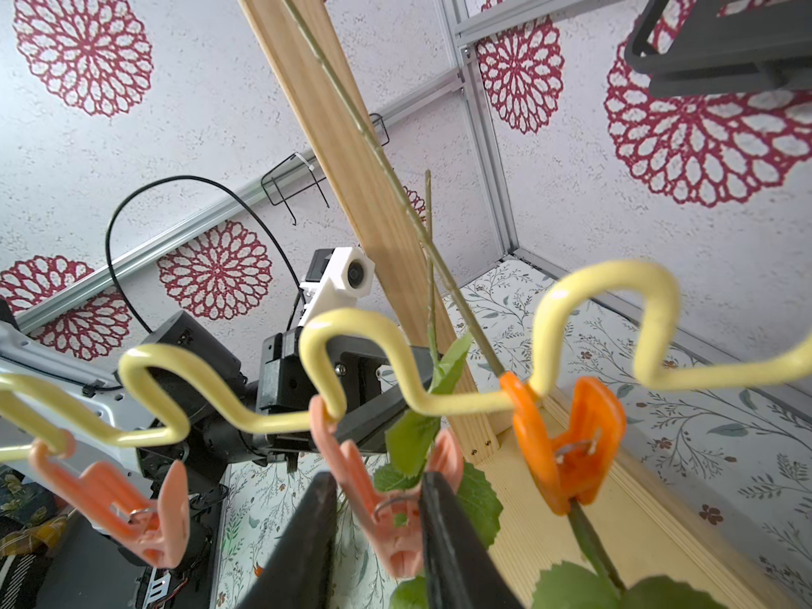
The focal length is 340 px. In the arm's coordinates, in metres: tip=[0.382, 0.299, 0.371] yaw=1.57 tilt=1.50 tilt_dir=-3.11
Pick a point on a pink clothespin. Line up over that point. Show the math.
Pink clothespin: pixel (396, 527)
Where the gripper would land: (396, 517)
Error right in the picture: about -0.002 m
Error up in the picture: about 0.000 m
Picture right, in the arm's axes = (cos(yaw), sin(yaw)) = (cos(1.57), sin(1.57)) = (0.001, 1.000)
Picture up, in the arm's axes = (-sin(yaw), cos(yaw)) = (-1.000, 0.001)
Move = error right * picture right + error up * picture up = -0.002 * (0.001, 1.000) + 0.000 * (-1.000, 0.001) = (0.000, -0.002) m
New position = tip + move = (0.382, 0.299) + (0.000, -0.002) = (0.382, 0.297) m
Distance to move = sqrt(0.000^2 + (-0.002)^2) = 0.002 m
Lined up before the move (within 0.02 m)? 0.002 < 0.02, so yes
